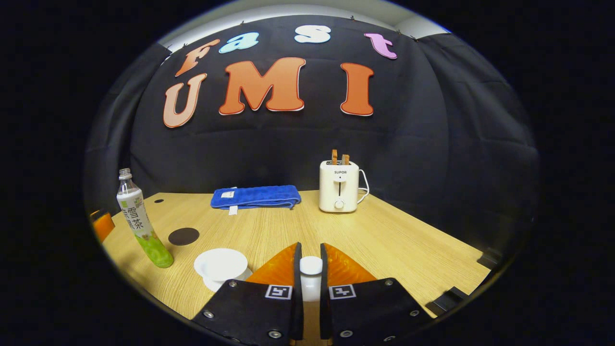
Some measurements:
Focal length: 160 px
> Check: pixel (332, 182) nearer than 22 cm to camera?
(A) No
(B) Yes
A
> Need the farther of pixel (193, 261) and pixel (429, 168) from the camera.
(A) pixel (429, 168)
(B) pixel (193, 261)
A
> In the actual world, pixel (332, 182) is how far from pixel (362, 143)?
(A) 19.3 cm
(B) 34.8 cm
B
